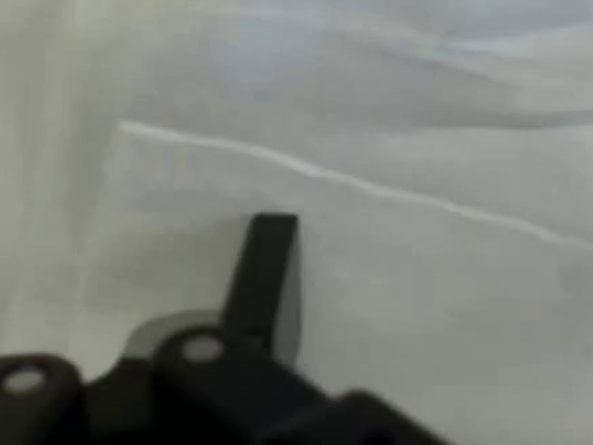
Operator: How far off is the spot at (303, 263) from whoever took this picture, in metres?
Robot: 0.164 metres
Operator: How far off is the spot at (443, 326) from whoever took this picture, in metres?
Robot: 0.173 metres
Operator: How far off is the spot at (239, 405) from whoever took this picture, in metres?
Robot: 0.107 metres
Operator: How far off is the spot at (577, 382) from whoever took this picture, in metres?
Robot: 0.182 metres
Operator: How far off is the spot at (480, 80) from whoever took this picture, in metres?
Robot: 0.159 metres
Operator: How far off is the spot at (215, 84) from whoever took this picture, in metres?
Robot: 0.152 metres
